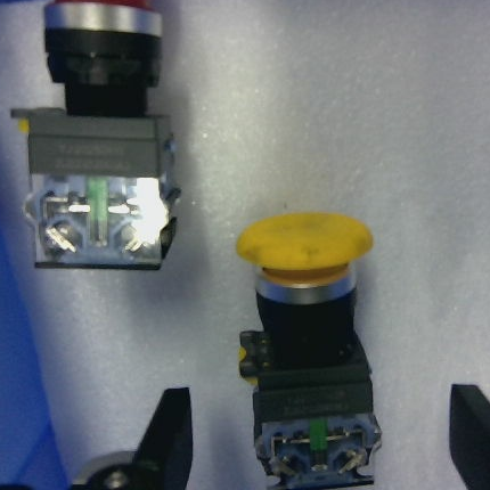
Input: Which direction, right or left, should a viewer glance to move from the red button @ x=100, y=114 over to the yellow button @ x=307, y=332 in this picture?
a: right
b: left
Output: a
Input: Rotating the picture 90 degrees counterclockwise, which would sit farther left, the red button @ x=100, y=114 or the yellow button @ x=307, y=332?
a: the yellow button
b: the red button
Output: b
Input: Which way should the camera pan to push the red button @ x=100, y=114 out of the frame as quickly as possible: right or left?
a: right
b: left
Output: a
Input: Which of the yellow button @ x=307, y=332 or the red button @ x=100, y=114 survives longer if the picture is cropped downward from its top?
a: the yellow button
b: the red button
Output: a
